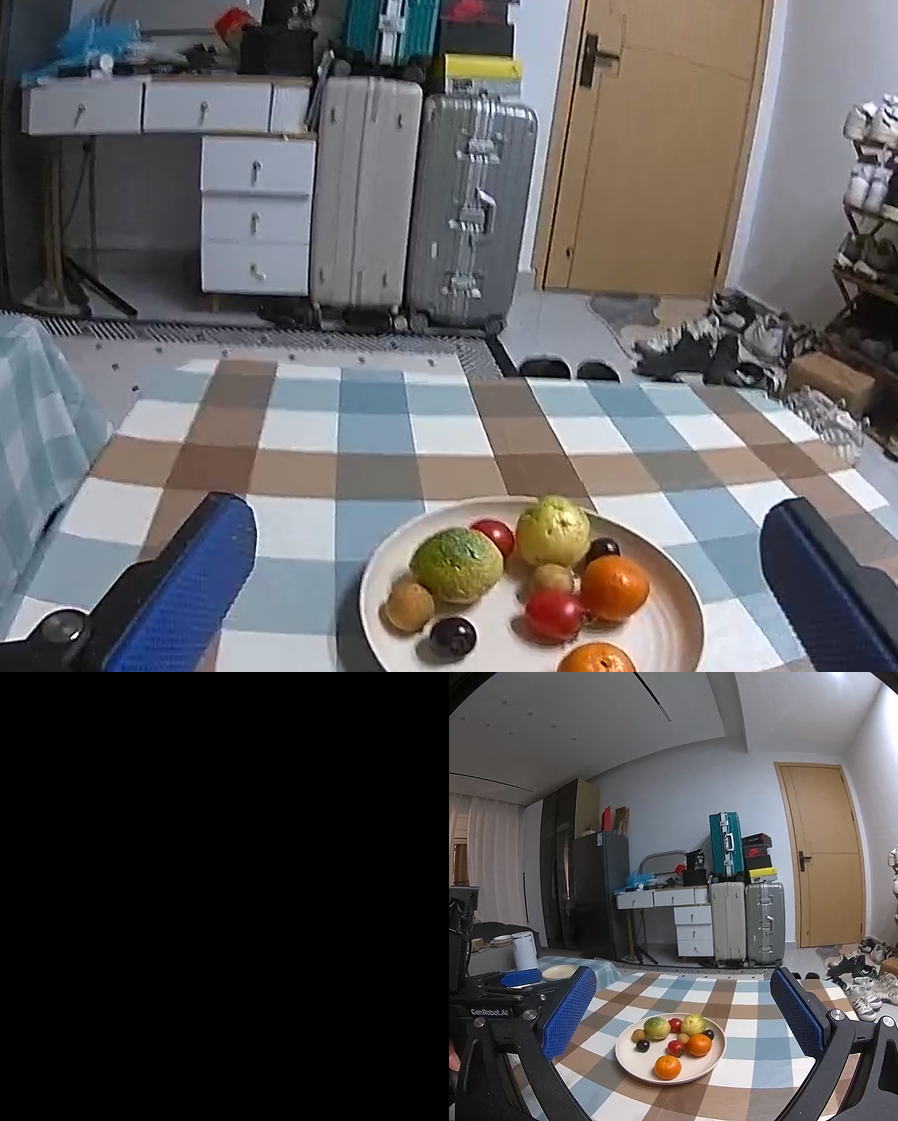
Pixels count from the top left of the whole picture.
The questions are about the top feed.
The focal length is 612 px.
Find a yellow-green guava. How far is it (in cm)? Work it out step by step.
Pixel: (553, 531)
Edges: (515, 532), (590, 532)
Apparent size = 590 − 515 = 75 px
Actual size ≈ 4.7 cm
Distance = focal length × actual size / apparent size = 612 × 4.7 / 75 = 38.4 cm
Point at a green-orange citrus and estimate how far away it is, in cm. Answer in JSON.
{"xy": [457, 565], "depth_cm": 31.9}
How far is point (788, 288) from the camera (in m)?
2.432
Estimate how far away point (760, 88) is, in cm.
246.8
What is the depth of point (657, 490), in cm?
48.9
